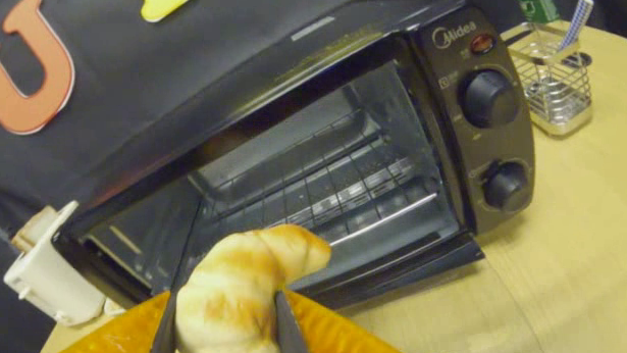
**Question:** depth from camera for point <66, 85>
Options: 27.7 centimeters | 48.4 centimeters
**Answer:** 48.4 centimeters

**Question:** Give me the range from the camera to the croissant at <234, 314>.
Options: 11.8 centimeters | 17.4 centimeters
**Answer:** 11.8 centimeters

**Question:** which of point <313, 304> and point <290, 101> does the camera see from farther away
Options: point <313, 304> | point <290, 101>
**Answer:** point <290, 101>

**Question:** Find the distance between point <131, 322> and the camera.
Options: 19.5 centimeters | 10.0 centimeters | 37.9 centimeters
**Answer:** 10.0 centimeters

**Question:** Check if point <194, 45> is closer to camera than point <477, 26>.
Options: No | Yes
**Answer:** No

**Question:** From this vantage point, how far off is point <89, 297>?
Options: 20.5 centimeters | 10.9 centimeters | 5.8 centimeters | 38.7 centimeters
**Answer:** 38.7 centimeters

